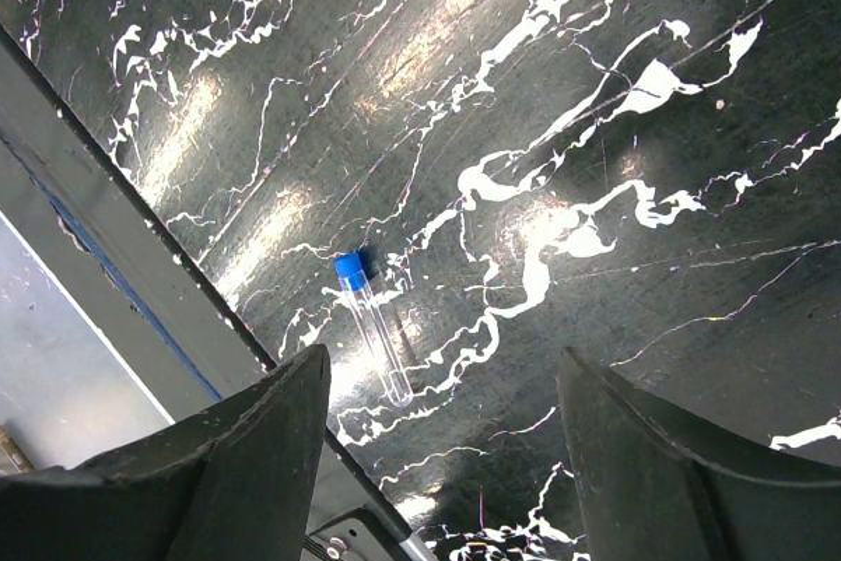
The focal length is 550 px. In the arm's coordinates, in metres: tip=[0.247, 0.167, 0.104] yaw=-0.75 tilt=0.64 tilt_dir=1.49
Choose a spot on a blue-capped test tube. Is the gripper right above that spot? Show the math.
Blue-capped test tube: at (354, 283)
Spot straight below the gripper: (540, 252)
Offset right in the image ≈ -0.089 m
Offset up in the image ≈ -0.026 m
Image right, in the arm's axes = (cos(yaw), sin(yaw)) = (cos(-0.75), sin(-0.75)) = (0.732, -0.682)
Image up, in the arm's axes = (-sin(yaw), cos(yaw)) = (0.682, 0.732)
Move = offset right × image right + offset up × image up = -0.089 × (0.732, -0.682) + (-0.026) × (0.682, 0.732) = (-0.083, 0.042) m
New position = tip + move = (0.247, 0.167) + (-0.083, 0.042) = (0.164, 0.209) m
Length of the move = √((-0.083)² + 0.042²) = 0.093 m
Lined up (within 0.02 m)? 0.093 ≥ 0.02, so no
